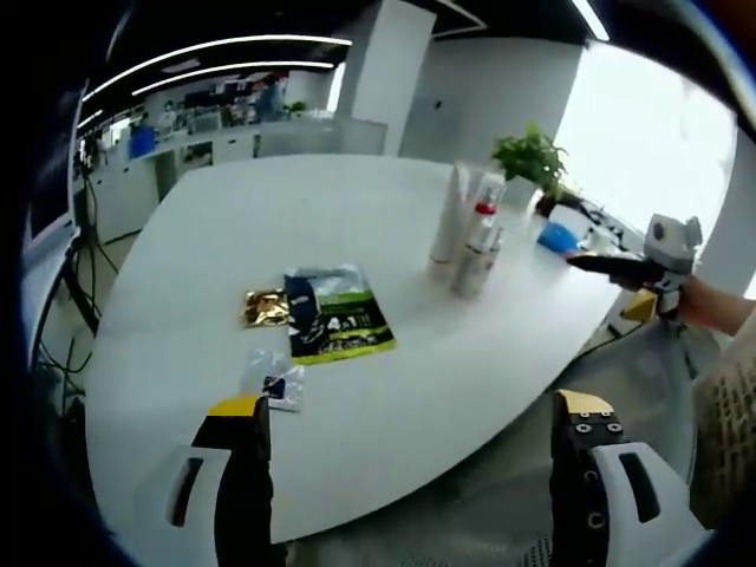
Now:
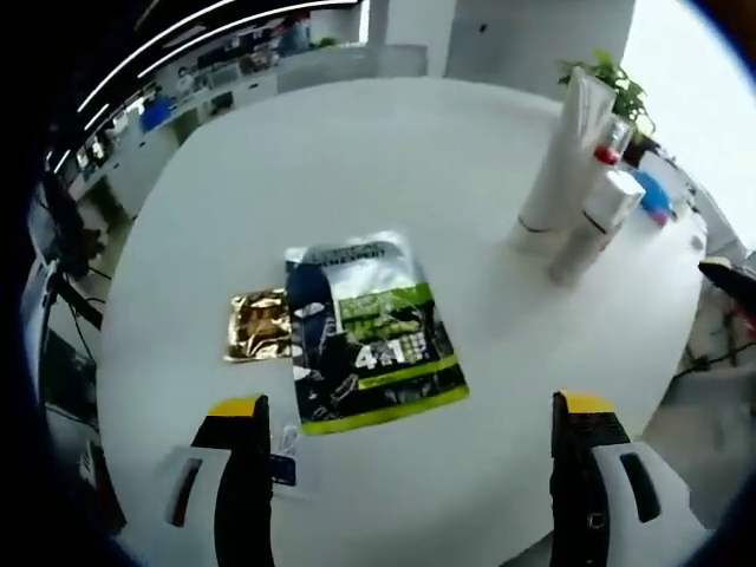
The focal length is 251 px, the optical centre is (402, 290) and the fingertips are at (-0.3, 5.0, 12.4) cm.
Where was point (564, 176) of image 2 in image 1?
[455, 224]
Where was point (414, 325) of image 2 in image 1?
[362, 310]
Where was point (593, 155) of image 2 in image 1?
[474, 209]
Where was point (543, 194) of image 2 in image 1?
[443, 237]
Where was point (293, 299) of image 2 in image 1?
[289, 294]
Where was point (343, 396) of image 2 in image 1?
[320, 344]
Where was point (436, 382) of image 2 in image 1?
[376, 337]
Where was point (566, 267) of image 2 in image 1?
[461, 283]
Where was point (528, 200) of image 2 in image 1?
[434, 242]
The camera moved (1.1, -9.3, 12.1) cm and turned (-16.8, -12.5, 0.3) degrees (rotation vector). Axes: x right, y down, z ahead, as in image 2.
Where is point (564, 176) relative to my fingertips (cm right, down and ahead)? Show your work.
Same point in image 1: (455, 224)
Lens distortion: too large to triangulate
Depth by eye ≈ 15.2 cm
Right of the camera ≈ 12.7 cm
Down from the camera ≈ -9.0 cm
From the fingertips = (right, down, depth) - fingertips = (12.7, -9.0, 15.2) - (-0.3, 5.0, 12.4) = (13.0, -14.0, 2.8) cm
Between the fingers? no
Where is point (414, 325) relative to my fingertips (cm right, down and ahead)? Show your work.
Same point in image 1: (362, 310)
Lens distortion: small
With the camera's turn undone = (362, 310) rotated by (16.8, 12.5, -0.3) degrees = (417, 235)
Disparity in y = 235 - 325 = -90 px
Pixels from centre = 235 - 290 = -55 px
Depth = (focal length * move down - pixels from centre * move ahead) / disparity = (251 * (-9.3) - (-55) * 12.1) / (-90) = (-2334.3 - (-665.5)) / (-90) = -1668.8 / (-90) = 18.5 cm
Right of the camera = (x - centre x) * depth / focal length = (414 - 402) * 18.5 / 251 = 0.9 cm
Down from the camera = (y - centre y) * depth / focal length = (325 - 290) * 18.5 / 251 = 2.6 cm
From the fingertips = (right, down, depth) - fingertips = (0.9, 2.6, 18.5) - (-0.3, 5.0, 12.4) = (1.2, -2.4, 6.1) cm
Between the fingers? no
